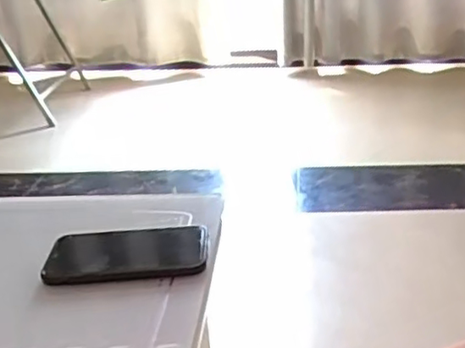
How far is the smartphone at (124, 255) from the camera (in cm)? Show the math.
Edges: (45, 261), (207, 249)
Physical span across the line of sight ~ 16.0 cm
Span in the image = sqrt((207 - 45)**2 + (261 - 249)**2) = 162 px
Focal length ~ 620 px
Distance = focal length * physical span / span in the image = 620 * 16.0 / 162 = 61.2 cm
